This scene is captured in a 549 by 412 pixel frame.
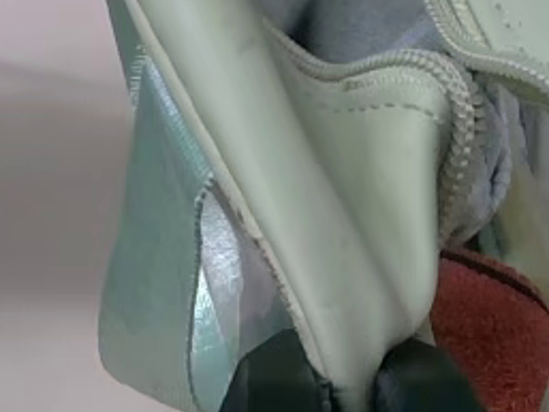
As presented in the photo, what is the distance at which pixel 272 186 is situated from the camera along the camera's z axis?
85 mm

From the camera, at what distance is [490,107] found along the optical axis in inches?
4.12

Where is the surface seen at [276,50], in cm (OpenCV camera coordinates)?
(0.0, -1.8, 9.8)

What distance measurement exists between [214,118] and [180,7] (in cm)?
1.5

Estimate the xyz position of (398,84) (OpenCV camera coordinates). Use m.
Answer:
(0.014, -0.014, 0.099)

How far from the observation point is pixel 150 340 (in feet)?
0.426

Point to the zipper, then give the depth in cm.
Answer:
(520, 73), 9.8 cm

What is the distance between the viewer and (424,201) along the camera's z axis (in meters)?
0.091

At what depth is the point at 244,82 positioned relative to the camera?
0.091m

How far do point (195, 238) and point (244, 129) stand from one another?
0.025m

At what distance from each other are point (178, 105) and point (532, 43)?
0.044 meters

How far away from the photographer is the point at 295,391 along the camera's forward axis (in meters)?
0.075

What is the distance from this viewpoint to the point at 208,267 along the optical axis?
0.357 feet

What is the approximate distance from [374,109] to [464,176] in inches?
0.51

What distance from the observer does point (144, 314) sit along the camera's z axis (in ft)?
0.422
